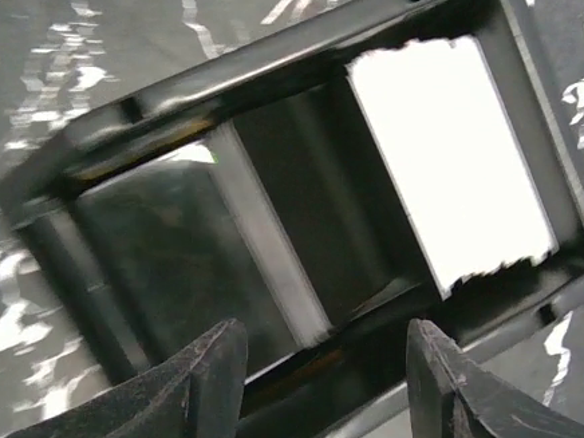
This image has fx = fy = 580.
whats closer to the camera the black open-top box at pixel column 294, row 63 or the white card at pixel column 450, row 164 The black open-top box
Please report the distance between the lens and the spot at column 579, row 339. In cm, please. Approx. 28cm
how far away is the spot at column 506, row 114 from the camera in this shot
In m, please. Approx. 0.20m
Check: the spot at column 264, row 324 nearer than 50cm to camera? Yes
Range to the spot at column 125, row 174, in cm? Approx. 22cm
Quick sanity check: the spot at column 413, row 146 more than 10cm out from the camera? Yes
